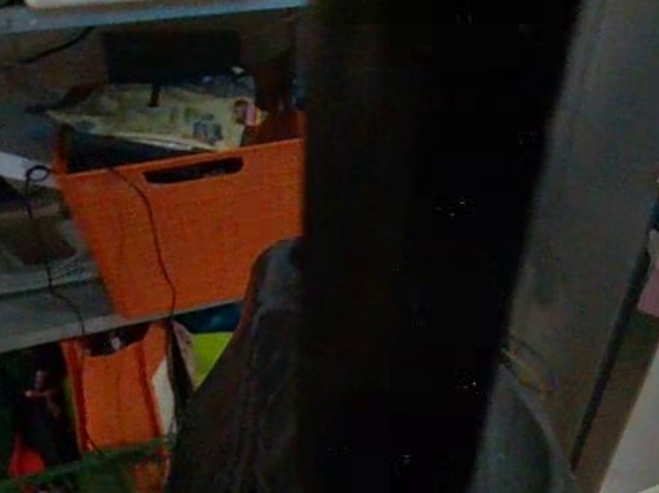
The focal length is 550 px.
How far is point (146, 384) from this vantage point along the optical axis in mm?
749

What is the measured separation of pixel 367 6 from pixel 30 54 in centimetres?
91.0

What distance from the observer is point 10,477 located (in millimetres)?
755

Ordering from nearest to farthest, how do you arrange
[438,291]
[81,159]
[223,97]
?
[438,291], [81,159], [223,97]

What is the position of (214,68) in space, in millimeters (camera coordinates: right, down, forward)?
(-177, -275, 850)

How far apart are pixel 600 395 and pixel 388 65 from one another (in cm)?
86.1

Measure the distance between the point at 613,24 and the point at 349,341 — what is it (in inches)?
28.50

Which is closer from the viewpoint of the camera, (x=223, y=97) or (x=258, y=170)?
(x=258, y=170)

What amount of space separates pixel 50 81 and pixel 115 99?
0.15m

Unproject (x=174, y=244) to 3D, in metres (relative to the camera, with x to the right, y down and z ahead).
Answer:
(-0.182, -0.002, 0.640)

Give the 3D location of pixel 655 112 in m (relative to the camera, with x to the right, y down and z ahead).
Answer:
(0.358, -0.147, 0.620)

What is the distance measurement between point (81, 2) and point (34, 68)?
1.253ft

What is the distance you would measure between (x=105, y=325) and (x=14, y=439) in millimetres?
274

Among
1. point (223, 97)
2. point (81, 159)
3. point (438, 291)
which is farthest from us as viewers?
point (223, 97)

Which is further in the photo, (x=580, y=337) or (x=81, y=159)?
(x=580, y=337)

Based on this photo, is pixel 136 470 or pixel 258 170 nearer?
pixel 258 170

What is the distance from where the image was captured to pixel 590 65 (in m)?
0.68

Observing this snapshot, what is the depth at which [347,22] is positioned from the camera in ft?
0.14

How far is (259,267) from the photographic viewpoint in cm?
9.2

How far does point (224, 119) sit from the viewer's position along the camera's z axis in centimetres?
71.3

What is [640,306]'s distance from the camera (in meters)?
0.68

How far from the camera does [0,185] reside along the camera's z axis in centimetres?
66.2

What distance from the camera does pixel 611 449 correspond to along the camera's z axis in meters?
0.79
